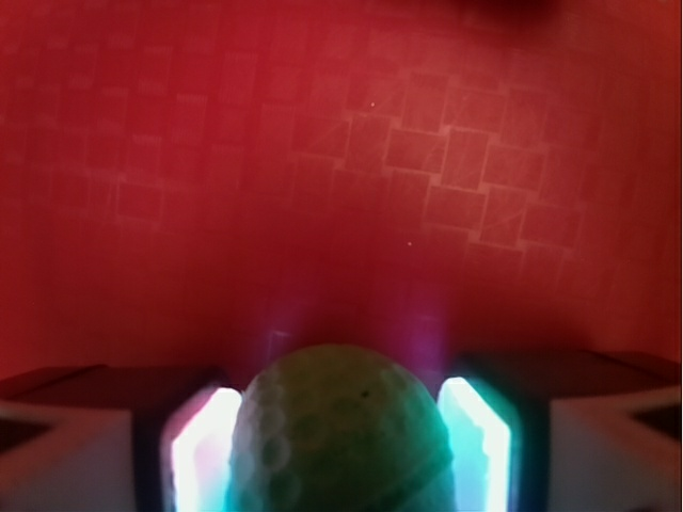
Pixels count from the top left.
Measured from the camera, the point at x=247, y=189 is 6.5 centimetres away.
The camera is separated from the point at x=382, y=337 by 6.6 centimetres.
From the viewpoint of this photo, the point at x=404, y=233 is 6.3 centimetres away.
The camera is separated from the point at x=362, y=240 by 6.4 centimetres.
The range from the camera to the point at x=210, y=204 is 6.7 centimetres.
